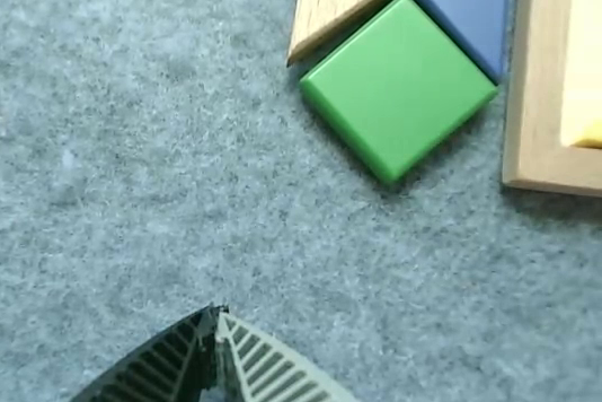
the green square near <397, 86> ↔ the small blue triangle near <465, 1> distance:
1 inch
